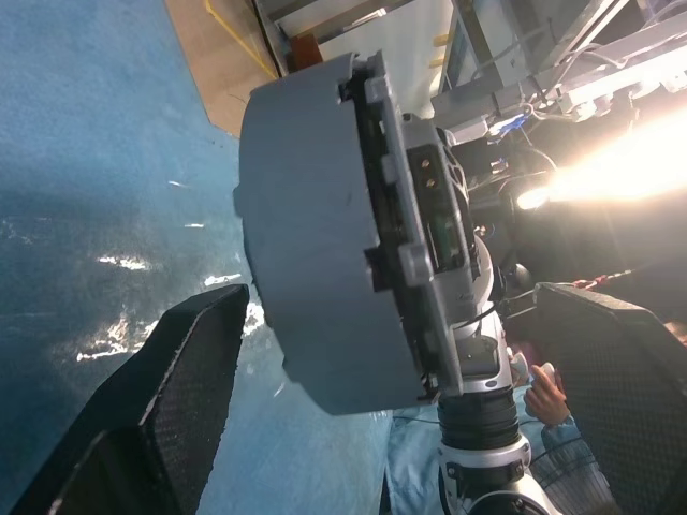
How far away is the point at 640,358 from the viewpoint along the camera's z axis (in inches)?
2.68

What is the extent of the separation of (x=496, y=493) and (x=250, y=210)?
299 mm

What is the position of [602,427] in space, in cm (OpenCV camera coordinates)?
(4.7, 3.1, 7.7)

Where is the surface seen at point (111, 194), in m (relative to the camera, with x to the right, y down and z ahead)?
(-0.101, -0.029, 0.179)

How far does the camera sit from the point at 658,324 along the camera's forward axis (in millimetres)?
73

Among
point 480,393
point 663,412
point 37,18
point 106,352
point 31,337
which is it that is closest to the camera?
point 663,412

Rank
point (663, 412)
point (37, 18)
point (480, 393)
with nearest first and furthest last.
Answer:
point (663, 412), point (37, 18), point (480, 393)

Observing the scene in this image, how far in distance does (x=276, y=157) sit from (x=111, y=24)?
0.720ft

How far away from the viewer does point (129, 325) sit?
0.160m

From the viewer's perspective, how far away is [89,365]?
13.6cm

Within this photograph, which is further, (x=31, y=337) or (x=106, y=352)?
(x=106, y=352)

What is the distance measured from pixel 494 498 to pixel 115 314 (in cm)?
27.5

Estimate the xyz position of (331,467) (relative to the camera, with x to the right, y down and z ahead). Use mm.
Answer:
(-10, 141, 288)

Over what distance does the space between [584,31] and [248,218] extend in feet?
2.536

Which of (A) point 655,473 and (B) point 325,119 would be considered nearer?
(A) point 655,473

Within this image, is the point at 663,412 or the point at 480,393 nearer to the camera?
the point at 663,412

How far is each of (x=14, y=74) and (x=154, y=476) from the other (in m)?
0.165

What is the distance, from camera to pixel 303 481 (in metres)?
0.242

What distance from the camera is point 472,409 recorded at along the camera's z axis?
31.3cm

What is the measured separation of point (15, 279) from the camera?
0.122 meters

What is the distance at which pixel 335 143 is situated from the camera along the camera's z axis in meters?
0.083

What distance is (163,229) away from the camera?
0.685 feet
